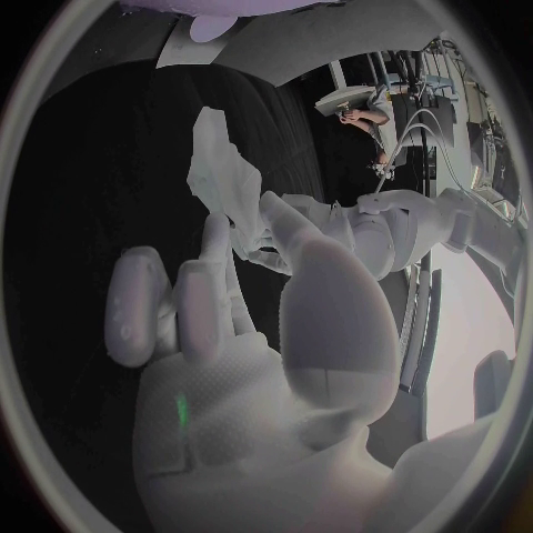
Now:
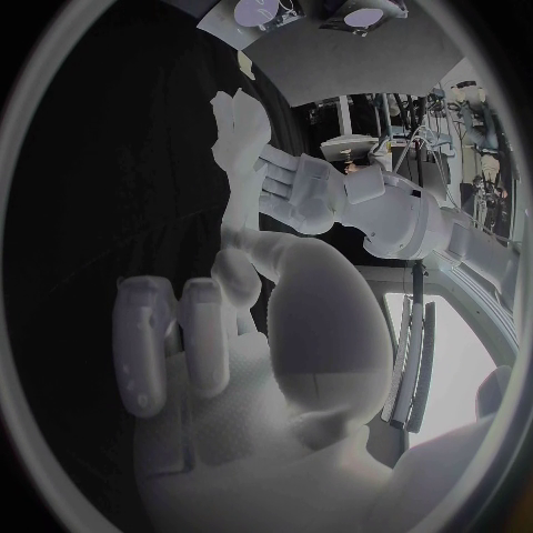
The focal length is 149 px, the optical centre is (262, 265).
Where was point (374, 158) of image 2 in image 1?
[374, 106]
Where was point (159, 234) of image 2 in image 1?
[177, 259]
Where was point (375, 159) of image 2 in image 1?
[375, 107]
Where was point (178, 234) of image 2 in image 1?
[194, 251]
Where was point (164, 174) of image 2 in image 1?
[168, 203]
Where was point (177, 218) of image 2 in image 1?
[189, 237]
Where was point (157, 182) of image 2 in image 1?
[163, 214]
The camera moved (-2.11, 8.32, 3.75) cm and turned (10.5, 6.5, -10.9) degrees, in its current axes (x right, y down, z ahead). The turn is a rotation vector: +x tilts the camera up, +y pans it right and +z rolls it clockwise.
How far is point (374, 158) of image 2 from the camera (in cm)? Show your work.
Same point in image 1: (374, 106)
Lens distortion: too large to triangulate
Estimated depth ≈ 119.4 cm
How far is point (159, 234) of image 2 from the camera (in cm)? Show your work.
Same point in image 1: (177, 259)
Lens distortion: too large to triangulate
Estimated depth ≈ 40.6 cm
